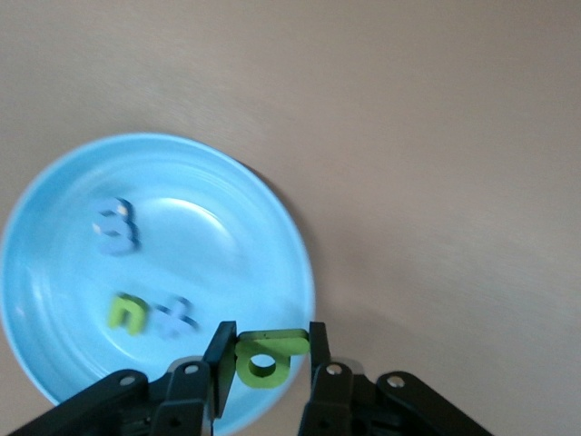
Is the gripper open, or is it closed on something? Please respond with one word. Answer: Closed
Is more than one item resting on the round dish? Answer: Yes, more than one.
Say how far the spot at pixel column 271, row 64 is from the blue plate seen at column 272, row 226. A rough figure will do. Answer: Looks like 104 mm.
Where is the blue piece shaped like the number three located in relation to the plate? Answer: The blue piece shaped like the number three is on the plate.
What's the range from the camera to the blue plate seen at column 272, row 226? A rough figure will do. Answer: Somewhere near 219 mm.
